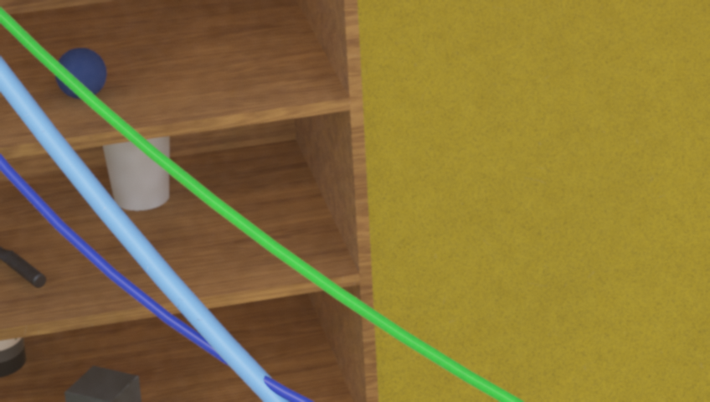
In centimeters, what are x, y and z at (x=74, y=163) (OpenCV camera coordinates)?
(-8.0, -1.1, 66.8)

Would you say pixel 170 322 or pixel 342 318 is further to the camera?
pixel 342 318

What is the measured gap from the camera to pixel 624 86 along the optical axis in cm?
326.7

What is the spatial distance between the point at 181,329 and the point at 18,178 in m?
0.07

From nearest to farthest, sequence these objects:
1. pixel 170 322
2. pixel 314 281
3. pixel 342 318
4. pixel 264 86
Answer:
pixel 314 281
pixel 170 322
pixel 264 86
pixel 342 318

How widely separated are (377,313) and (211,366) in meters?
1.45

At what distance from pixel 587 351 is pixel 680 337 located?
0.11 metres

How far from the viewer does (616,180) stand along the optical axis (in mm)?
3019

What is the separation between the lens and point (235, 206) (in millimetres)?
1986

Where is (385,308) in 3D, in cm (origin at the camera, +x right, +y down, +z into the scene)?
(3.6, 12.6, 276.0)

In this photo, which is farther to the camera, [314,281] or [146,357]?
[146,357]

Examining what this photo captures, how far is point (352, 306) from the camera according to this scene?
623 millimetres

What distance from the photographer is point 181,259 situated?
1.91 metres

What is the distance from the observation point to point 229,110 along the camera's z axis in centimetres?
179.2

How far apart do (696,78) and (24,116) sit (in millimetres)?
2675

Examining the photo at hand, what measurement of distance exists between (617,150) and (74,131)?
1433 mm

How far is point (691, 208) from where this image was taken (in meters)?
2.94

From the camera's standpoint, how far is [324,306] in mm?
2075

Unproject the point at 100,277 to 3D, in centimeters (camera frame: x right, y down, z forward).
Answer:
(-20.4, 6.2, 188.9)

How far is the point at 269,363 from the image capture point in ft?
6.74

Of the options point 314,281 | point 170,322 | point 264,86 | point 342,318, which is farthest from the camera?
point 342,318

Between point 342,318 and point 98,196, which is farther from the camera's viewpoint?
point 342,318

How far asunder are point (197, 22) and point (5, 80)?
1283mm
